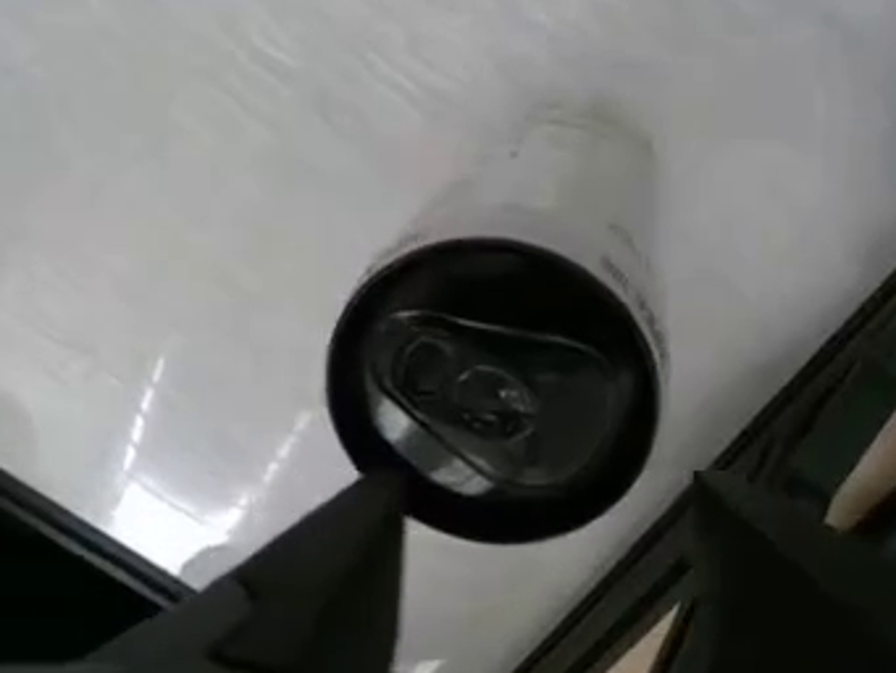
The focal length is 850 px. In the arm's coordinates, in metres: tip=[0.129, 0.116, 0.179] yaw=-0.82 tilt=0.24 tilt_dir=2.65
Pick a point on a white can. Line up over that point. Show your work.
White can: pixel (500, 337)
Going straight down, the gripper lands at: (591, 367)
Gap right in the picture ≈ -0.016 m
Gap up in the picture ≈ 0.004 m
Picture right, in the arm's axes = (cos(yaw), sin(yaw)) = (cos(-0.82), sin(-0.82)) = (0.682, -0.731)
Picture up, in the arm's axes = (-sin(yaw), cos(yaw)) = (0.731, 0.682)
Move = gap right * picture right + gap up * picture up = -0.016 * (0.682, -0.731) + 0.004 * (0.731, 0.682) = (-0.008, 0.014) m
New position = tip + move = (0.129, 0.116) + (-0.008, 0.014) = (0.121, 0.130) m
Distance to move = sqrt((-0.008)^2 + 0.014^2) = 0.016 m
Lined up before moving (within 0.02 m)? 0.016 < 0.02, so yes
